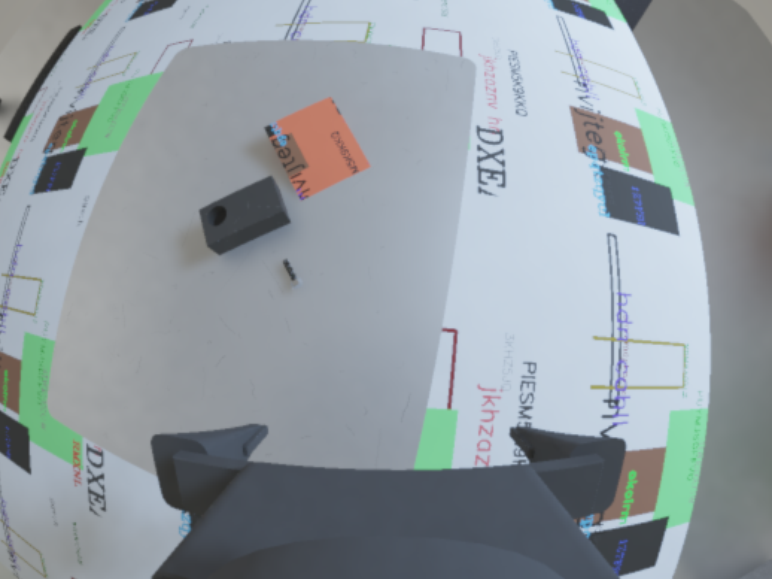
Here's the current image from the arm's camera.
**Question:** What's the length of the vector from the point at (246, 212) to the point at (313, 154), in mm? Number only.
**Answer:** 79

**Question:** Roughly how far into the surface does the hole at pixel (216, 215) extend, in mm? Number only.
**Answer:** 13

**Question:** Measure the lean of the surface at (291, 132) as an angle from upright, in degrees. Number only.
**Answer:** 76

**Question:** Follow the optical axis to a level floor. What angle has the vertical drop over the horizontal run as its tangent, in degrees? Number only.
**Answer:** 77

